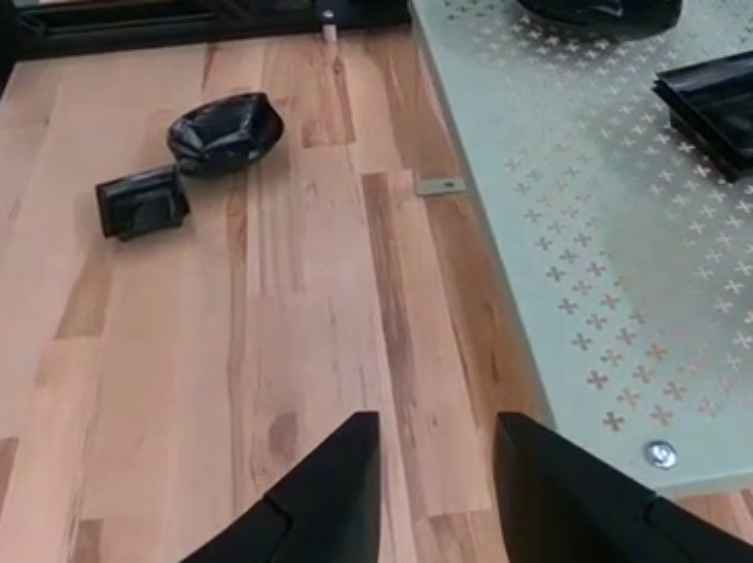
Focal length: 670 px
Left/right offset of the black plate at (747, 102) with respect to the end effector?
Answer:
14.8 cm to the right
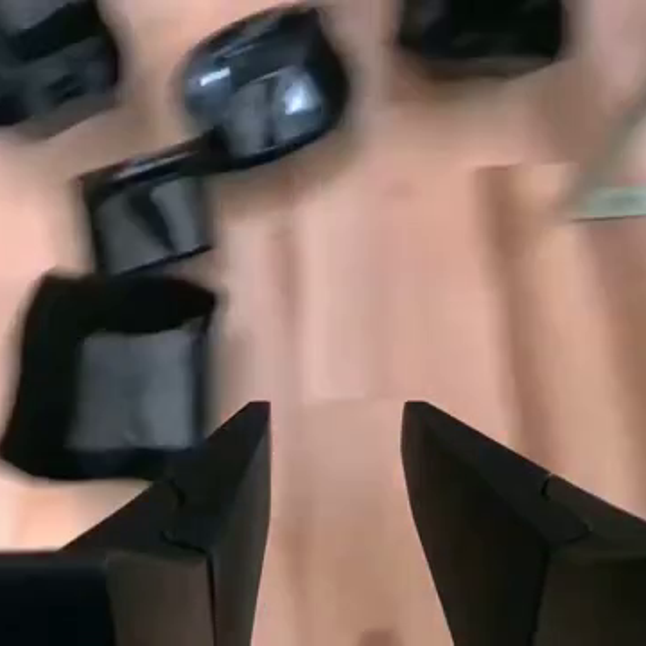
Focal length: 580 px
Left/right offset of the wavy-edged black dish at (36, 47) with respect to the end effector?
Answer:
14.8 cm to the left
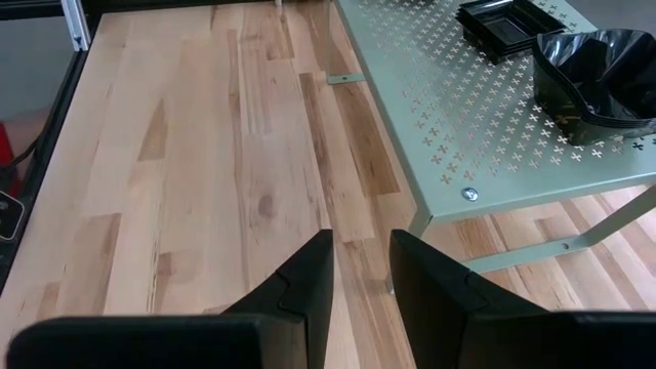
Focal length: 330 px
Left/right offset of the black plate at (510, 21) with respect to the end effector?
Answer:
14.4 cm to the right
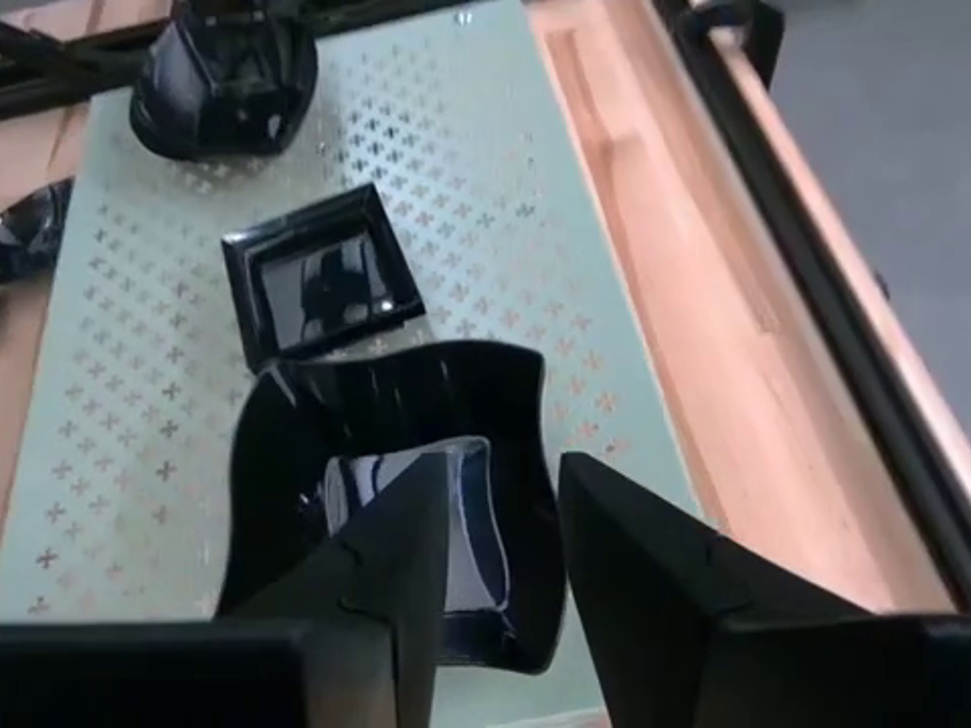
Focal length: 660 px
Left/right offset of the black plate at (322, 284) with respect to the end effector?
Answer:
5.6 cm to the left
